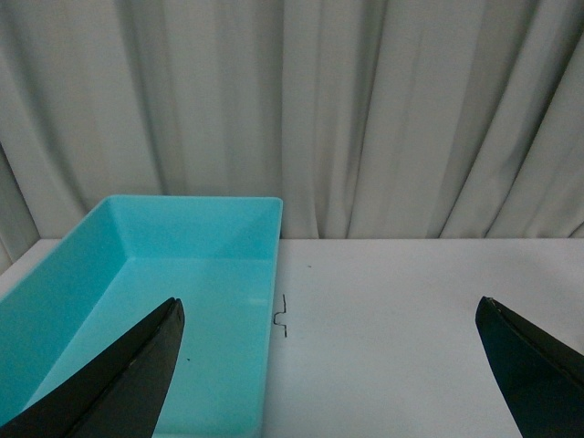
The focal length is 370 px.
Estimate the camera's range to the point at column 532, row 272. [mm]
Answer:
532 millimeters.
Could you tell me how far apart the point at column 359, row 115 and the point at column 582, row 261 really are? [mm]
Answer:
416 millimeters.
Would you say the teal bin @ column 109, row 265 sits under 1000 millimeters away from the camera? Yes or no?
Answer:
Yes.
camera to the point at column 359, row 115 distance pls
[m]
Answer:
0.487 meters.
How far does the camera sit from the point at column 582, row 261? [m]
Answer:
0.556 meters.
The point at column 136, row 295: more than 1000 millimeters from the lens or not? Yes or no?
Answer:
No.
